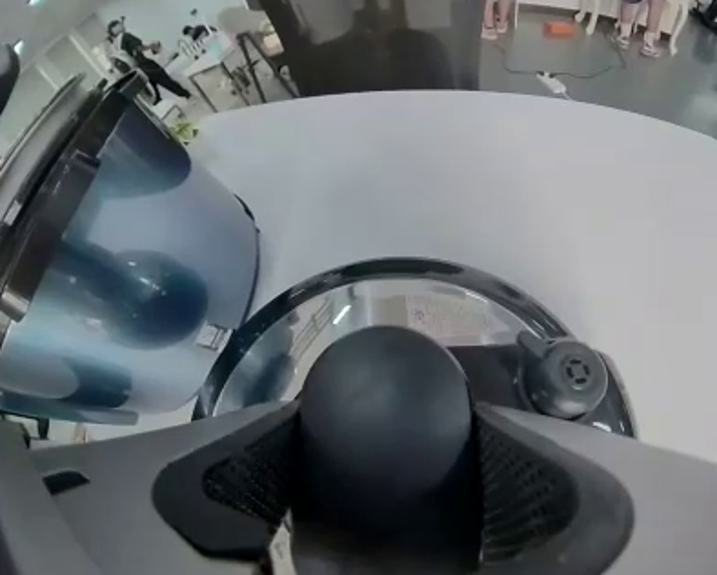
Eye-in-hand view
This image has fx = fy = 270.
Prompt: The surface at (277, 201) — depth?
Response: 0.292 m

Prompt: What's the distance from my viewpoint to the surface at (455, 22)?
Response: 0.376 m

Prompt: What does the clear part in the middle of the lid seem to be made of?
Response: It seems to be made of glass.

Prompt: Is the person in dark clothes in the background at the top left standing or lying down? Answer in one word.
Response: Standing

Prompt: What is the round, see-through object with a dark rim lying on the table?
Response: A pot lid

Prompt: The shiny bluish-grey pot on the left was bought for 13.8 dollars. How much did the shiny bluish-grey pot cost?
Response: The shiny bluish-grey pot cost 13.8 dollars.

